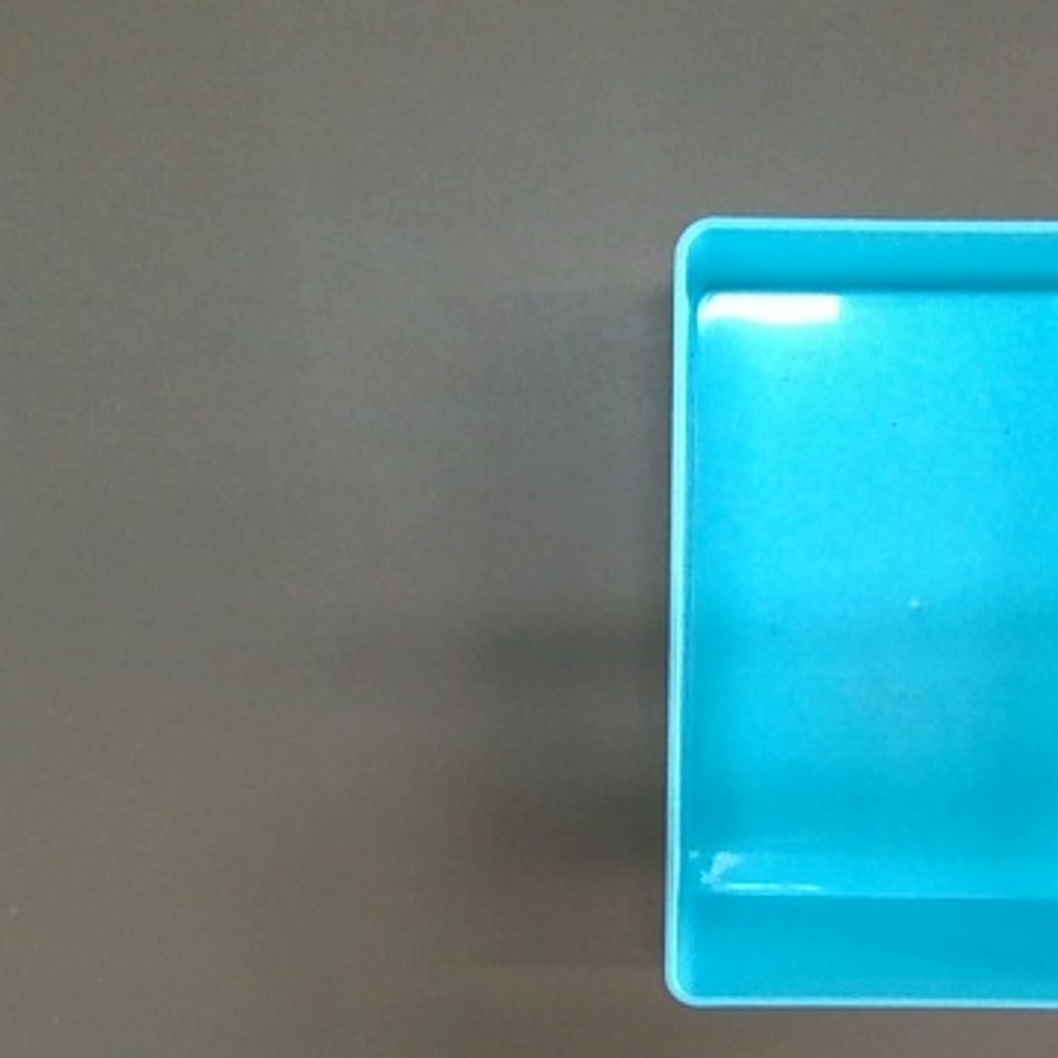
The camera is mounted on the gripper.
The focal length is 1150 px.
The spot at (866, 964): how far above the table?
About 7.5 centimetres
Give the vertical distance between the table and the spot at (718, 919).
About 3.2 centimetres
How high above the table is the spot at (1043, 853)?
About 0.0 centimetres
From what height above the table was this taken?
About 55.1 centimetres
